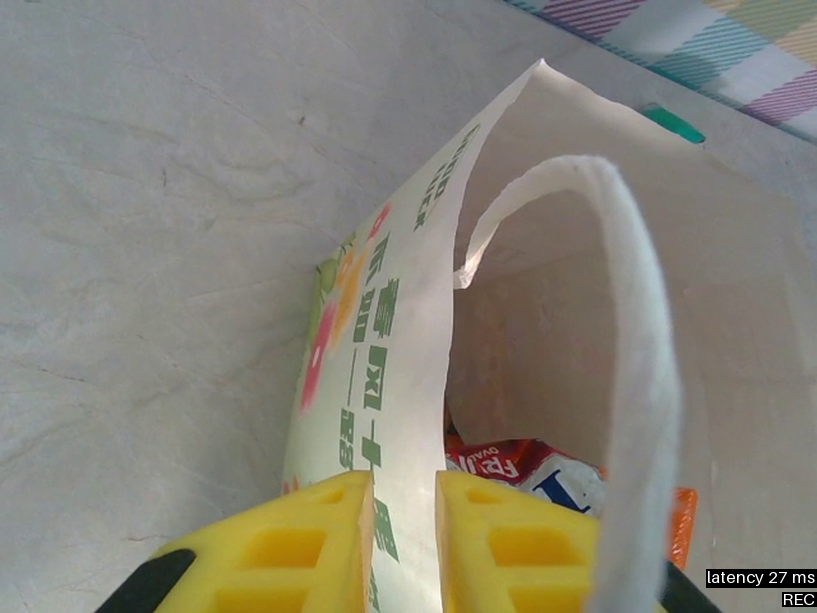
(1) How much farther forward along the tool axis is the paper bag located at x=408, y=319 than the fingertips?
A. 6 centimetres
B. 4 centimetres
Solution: A
